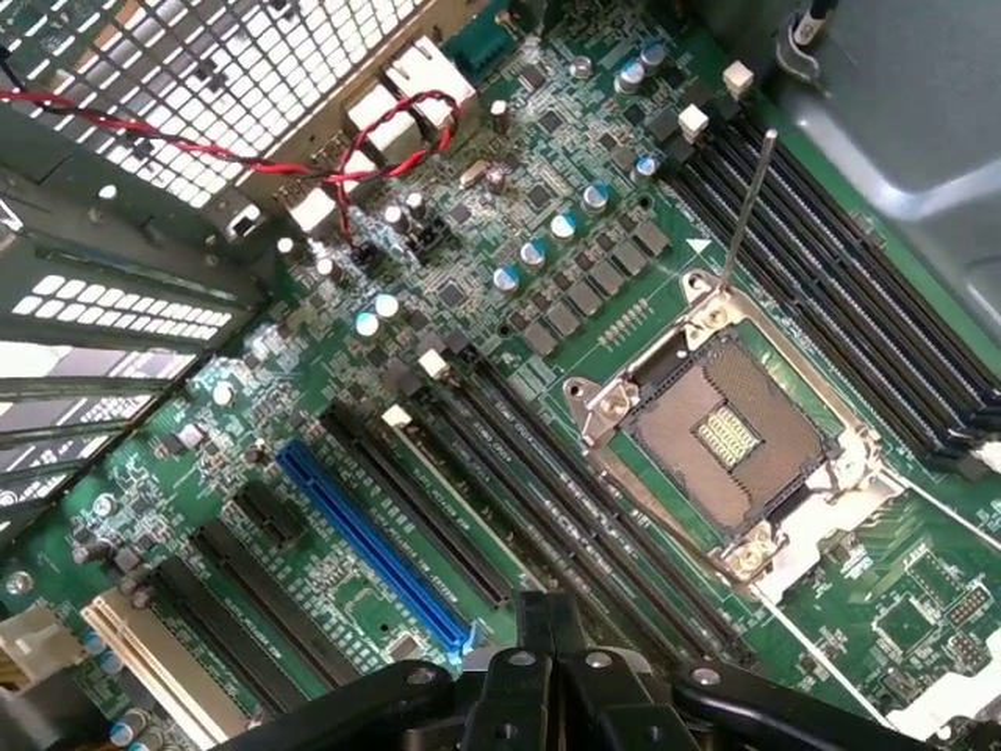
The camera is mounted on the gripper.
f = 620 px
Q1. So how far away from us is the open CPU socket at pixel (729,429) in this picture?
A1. about 22 cm

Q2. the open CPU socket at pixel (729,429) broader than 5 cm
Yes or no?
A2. yes

